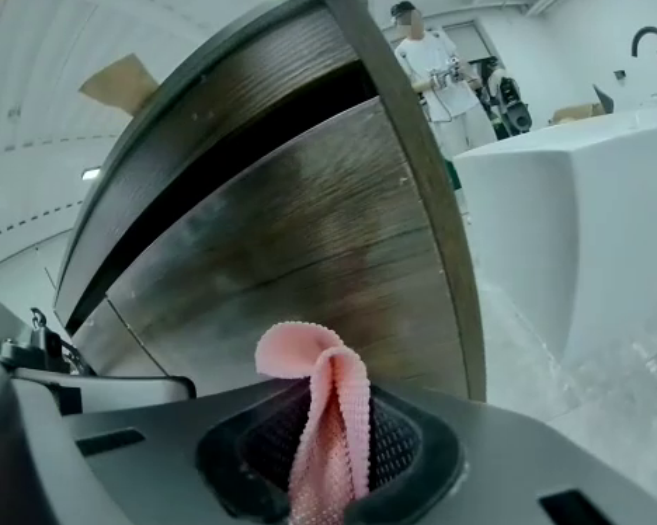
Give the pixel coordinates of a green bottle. Not in frame.
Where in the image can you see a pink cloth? (330,421)
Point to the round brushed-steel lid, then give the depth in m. Not in this picture.
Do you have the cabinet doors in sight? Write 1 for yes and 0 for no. 1
